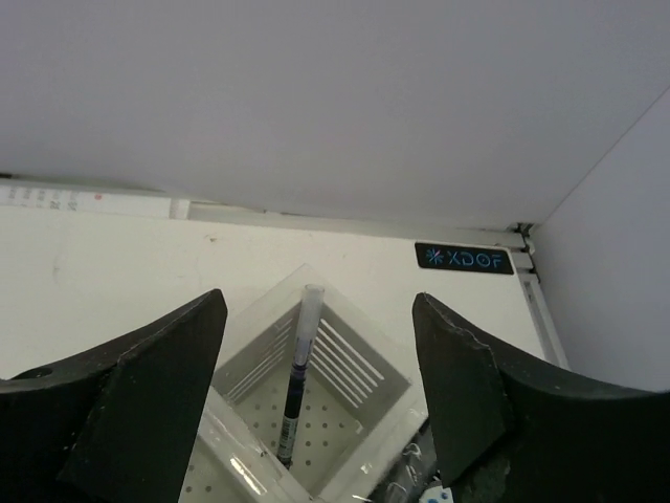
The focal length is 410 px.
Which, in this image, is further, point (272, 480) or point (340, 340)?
point (340, 340)

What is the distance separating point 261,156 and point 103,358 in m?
0.34

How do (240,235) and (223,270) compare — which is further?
(240,235)

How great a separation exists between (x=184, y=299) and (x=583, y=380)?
0.33 m

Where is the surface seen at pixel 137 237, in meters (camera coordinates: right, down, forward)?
(-0.186, -0.019, 0.384)

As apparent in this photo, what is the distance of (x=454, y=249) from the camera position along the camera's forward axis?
0.45 m

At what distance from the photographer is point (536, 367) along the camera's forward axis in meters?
0.08

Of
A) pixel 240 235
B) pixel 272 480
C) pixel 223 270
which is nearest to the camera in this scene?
pixel 272 480

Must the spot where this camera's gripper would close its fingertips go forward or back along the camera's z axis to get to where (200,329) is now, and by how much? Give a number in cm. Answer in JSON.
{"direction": "back", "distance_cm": 2.4}

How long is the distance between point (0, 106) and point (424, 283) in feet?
1.35

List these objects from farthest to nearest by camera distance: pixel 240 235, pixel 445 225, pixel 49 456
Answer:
pixel 445 225
pixel 240 235
pixel 49 456

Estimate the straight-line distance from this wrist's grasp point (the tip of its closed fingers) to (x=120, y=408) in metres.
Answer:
0.08

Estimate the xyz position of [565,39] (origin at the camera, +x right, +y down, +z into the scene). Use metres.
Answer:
(0.178, -0.169, 0.313)

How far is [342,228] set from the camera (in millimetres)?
453

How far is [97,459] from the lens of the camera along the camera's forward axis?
7.2 centimetres

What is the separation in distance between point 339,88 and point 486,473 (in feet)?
1.05

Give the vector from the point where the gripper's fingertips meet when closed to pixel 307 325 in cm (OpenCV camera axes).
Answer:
(-0.9, 2.1, 7.9)

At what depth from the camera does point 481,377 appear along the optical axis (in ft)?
0.28

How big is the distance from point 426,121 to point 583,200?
8.09 inches

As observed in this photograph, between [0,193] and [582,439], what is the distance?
499 millimetres

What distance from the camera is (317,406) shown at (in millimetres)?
305

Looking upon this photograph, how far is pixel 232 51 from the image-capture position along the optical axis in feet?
1.03

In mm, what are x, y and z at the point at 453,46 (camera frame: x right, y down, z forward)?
(92, -164, 316)

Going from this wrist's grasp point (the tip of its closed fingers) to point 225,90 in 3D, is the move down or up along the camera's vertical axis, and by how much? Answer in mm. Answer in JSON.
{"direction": "up", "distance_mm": 156}

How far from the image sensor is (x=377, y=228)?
464mm

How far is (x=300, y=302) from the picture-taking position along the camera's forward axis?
0.762 feet

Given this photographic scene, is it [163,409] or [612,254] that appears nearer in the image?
[163,409]
